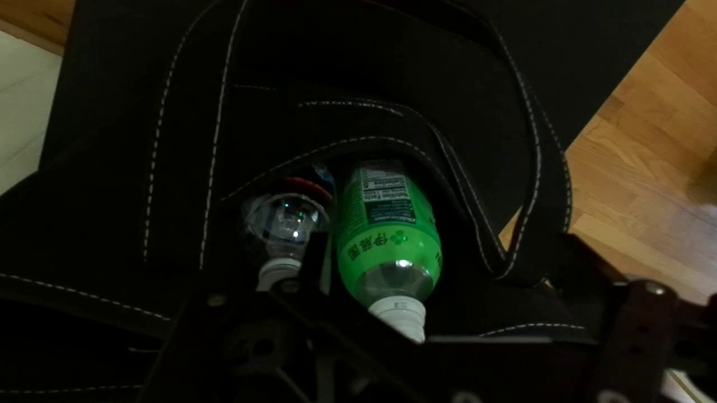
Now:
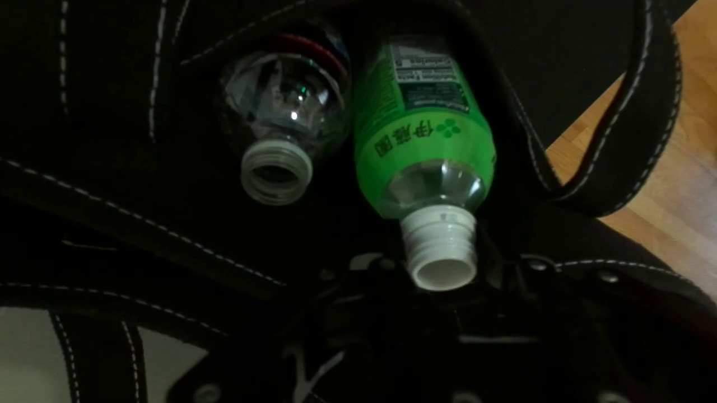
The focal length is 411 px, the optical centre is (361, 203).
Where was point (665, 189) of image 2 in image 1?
[646, 228]
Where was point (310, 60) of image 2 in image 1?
[303, 195]
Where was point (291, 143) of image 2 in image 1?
[293, 259]
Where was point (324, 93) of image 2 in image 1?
[315, 213]
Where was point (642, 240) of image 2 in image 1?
[635, 278]
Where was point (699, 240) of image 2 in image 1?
[690, 273]
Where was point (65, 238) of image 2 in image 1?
[130, 344]
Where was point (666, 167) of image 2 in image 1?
[642, 207]
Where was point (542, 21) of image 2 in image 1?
[492, 113]
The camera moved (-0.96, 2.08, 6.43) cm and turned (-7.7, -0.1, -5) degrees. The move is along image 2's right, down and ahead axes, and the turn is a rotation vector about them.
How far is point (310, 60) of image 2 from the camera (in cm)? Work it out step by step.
In image 1: (303, 195)
Lens distortion: small
Corrected for the turn = (303, 195) rotated by (7.7, 0.1, 5) degrees = (306, 134)
Disparity in y = 134 - 60 = 74 px
Pixels from centre = 134 - 203 = -69 px
Depth = (focal length * move down - pixels from centre * move ahead) / disparity = (411 * 2.08 - (-69) * 6.43) / 74 = (854.88 - (-443.67)) / 74 = 1298.55 / 74 = 17.5 cm
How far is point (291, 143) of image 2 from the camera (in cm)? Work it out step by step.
In image 1: (293, 259)
Lens distortion: small
Corrected for the turn = (293, 259) rotated by (7.7, 0.1, 5) degrees = (292, 197)
Disparity in y = 197 - 143 = 54 px
Pixels from centre = 197 - 203 = -6 px
Depth = (focal length * move down - pixels from centre * move ahead) / disparity = (411 * 2.08 - (-6) * 6.43) / 54 = (854.88 - (-38.58)) / 54 = 893.46 / 54 = 16.5 cm
